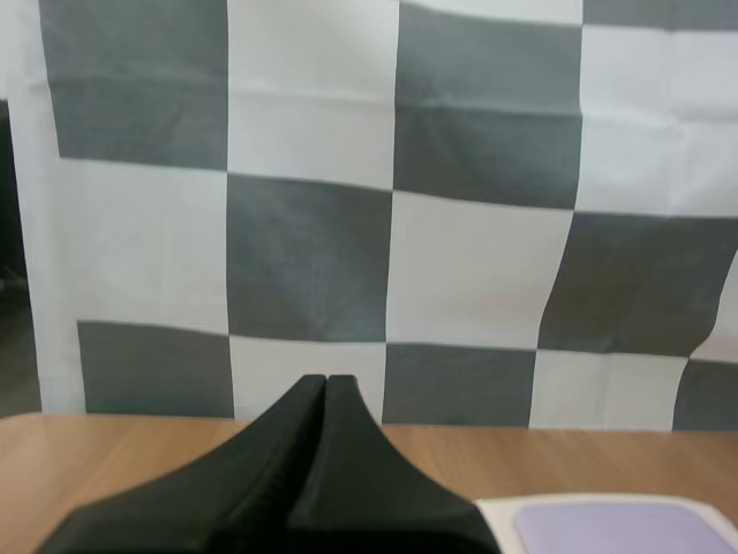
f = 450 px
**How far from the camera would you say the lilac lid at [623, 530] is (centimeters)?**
It's roughly 24.1 cm from the lens.

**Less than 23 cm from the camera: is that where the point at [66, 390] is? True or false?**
false

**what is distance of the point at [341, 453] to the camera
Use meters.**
It's roughly 0.077 m from the lens.

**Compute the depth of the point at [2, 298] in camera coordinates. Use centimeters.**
The point at [2, 298] sits about 265.6 cm away.

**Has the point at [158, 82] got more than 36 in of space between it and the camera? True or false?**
false

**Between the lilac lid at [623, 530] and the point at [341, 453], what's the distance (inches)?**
9.5 in or so.

